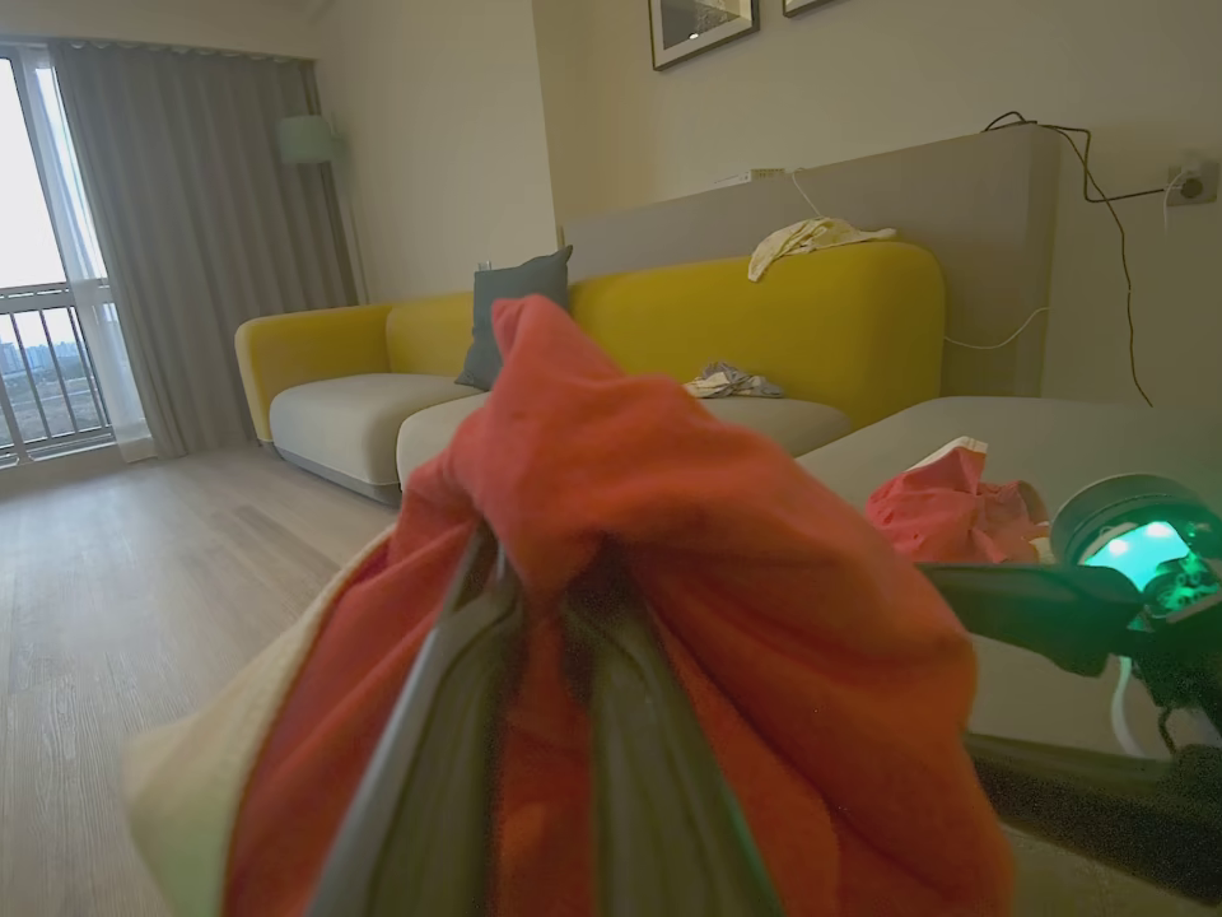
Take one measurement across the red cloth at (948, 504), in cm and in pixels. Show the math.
Real size ≈ 16.1 cm
Edge pixels: (867, 504), (1043, 504)
Size in pixels = 1043 − 867 = 176 px
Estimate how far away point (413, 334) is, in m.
2.676
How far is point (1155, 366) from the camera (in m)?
1.345
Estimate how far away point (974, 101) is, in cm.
153.2
